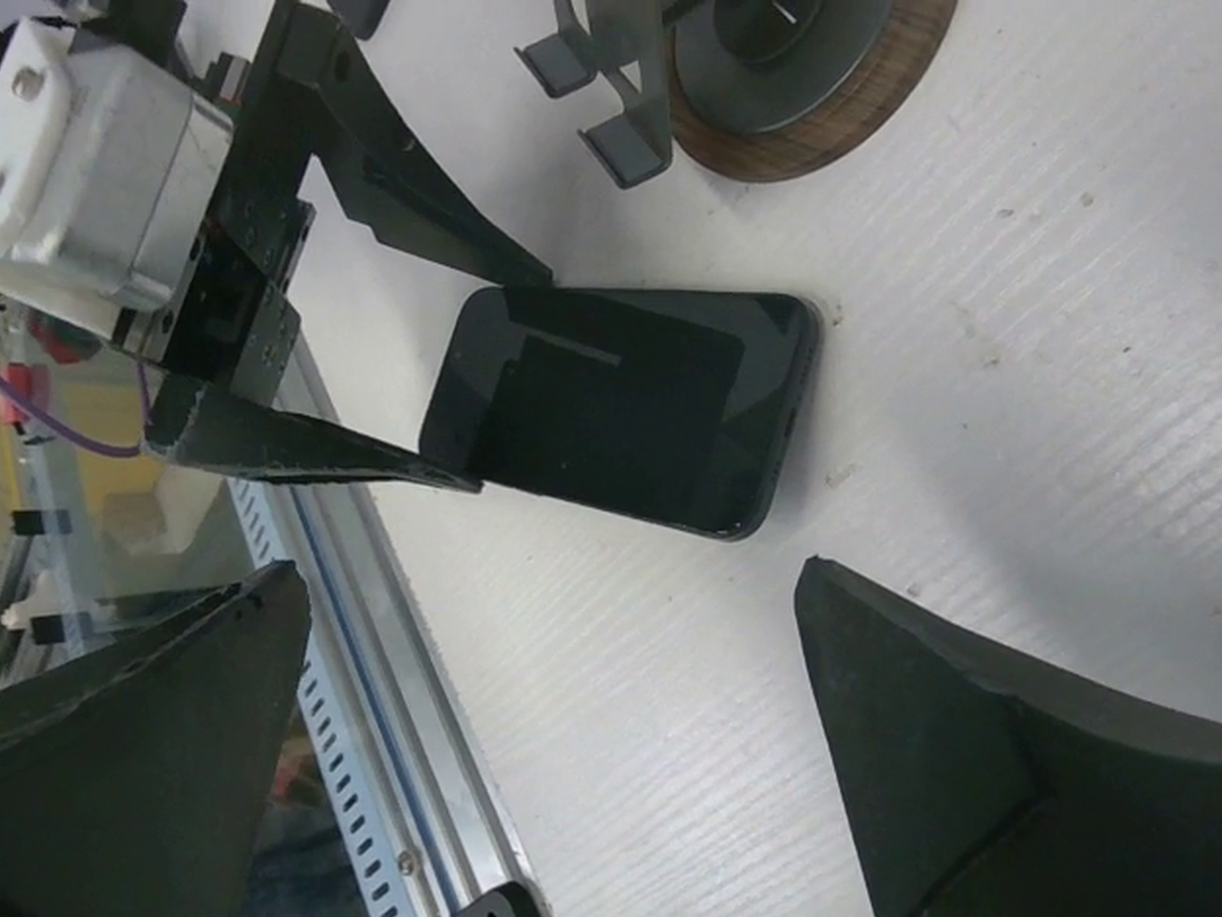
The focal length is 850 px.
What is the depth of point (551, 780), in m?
0.310
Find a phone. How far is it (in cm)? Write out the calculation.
Position in the image: (613, 402)
Opposite edges: (591, 505), (644, 290)
Size in the image = √((644 - 591)² + (505 - 290)²) = 221 px
True size ≈ 7.0 cm
Depth = focal length × true size / size in the image = 850 × 7.0 / 221 = 26.9 cm
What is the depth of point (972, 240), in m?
0.204
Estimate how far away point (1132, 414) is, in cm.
18.1
